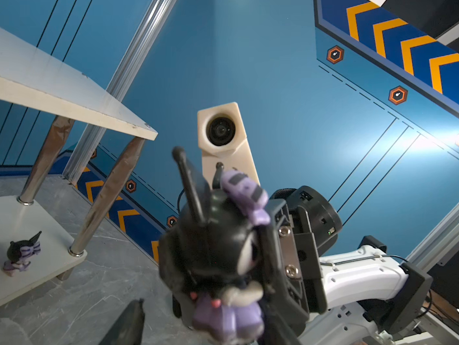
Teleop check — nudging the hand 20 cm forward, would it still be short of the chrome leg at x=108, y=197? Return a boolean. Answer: True
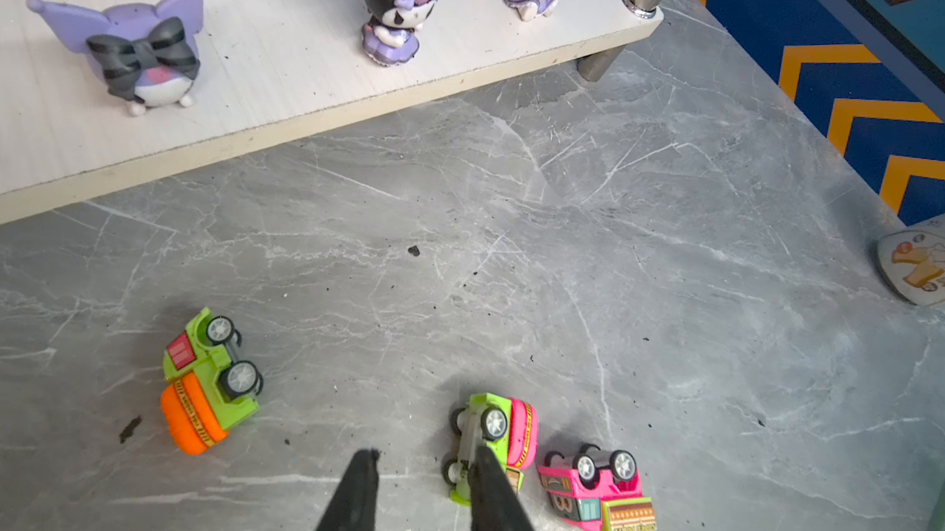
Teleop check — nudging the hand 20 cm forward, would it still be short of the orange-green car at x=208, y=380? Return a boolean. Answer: False
